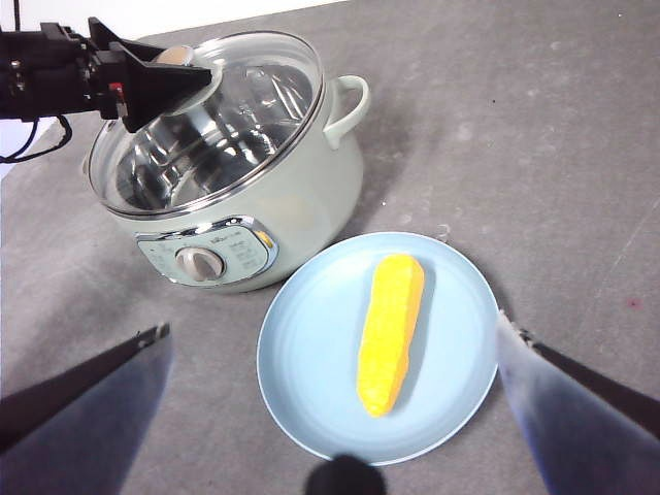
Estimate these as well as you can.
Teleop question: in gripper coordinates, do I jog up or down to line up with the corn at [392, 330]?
Down
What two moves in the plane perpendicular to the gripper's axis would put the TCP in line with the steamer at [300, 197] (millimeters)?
32 mm to the left and 32 mm down
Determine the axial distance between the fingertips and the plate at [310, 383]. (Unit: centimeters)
About 20.2 cm
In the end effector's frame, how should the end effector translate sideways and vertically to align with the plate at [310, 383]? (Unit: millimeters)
22 mm to the left and 172 mm down
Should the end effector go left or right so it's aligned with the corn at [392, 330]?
Right
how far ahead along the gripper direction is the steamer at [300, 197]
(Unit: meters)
About 0.269 m
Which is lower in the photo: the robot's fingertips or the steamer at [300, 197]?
The robot's fingertips
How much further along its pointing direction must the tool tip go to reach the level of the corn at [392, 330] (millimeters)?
About 191 mm
